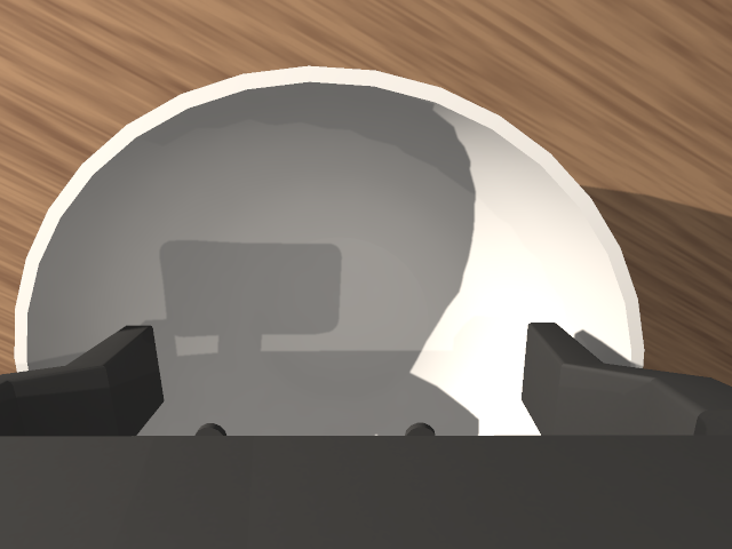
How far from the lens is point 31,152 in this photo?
154 millimetres

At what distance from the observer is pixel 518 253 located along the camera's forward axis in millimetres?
138

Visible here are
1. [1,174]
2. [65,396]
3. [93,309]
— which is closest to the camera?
[65,396]

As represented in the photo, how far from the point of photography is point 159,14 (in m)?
0.141

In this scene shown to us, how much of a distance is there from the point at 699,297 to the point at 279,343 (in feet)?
0.494

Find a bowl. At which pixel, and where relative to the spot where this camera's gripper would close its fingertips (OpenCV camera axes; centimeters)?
(326, 259), offset (-0.6, -3.0, 3.0)

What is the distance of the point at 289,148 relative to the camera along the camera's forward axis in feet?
0.429

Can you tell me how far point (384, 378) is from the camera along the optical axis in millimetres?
173

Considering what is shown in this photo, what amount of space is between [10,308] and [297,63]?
5.38 inches

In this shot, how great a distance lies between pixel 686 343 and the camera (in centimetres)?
17.1

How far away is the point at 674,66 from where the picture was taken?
143 millimetres

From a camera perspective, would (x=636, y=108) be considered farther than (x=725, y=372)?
No

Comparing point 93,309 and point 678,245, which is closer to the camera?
point 93,309

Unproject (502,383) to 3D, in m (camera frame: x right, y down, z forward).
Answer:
(0.046, 0.037, 0.157)

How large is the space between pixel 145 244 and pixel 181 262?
14 millimetres

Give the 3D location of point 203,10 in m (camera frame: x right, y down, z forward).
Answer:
(-0.049, -0.079, 0.140)

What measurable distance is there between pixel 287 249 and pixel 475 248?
0.204 ft

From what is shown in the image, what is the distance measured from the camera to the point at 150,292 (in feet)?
0.478
